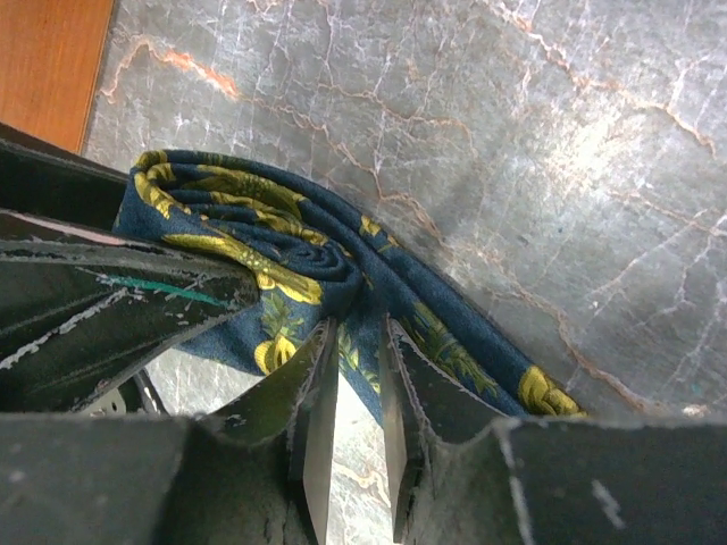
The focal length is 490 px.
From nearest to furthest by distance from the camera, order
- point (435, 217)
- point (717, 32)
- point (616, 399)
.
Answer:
1. point (717, 32)
2. point (616, 399)
3. point (435, 217)

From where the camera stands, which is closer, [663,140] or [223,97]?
[663,140]

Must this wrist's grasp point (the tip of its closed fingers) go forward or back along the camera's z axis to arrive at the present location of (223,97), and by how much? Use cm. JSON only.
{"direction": "forward", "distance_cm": 4.6}

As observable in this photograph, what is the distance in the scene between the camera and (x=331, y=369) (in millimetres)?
120

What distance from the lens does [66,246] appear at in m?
0.106

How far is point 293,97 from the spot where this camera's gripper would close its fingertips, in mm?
85

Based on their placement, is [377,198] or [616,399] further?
[377,198]

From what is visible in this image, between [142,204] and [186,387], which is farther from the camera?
[186,387]

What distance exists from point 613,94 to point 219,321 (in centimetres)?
11.6

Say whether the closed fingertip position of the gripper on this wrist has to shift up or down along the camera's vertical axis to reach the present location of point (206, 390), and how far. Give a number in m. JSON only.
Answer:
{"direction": "down", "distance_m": 0.040}

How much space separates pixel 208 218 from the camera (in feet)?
0.430

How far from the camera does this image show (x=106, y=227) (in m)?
0.147

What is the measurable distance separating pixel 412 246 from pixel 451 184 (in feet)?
0.074

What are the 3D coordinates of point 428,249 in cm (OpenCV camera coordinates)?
(1.9, -0.7, 14.6)

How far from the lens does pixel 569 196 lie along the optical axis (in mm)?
118

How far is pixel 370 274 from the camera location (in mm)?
152

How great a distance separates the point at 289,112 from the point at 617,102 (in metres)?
0.107

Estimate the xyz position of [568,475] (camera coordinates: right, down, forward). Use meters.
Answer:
(0.013, 0.013, 0.032)

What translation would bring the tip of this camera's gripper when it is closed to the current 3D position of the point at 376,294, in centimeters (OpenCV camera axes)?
(0.6, -1.0, 0.2)

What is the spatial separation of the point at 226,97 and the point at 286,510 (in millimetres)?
172

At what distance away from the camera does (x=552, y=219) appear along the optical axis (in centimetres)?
12.2

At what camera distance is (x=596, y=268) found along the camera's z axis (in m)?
0.117

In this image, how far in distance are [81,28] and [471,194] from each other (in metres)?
0.218

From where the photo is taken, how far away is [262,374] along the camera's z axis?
0.155 m

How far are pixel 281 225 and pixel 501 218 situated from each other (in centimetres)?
6.6

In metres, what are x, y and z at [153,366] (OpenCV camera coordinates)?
(-0.115, 0.051, 0.268)

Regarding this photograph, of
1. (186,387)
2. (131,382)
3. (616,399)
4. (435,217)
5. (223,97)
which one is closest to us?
(616,399)
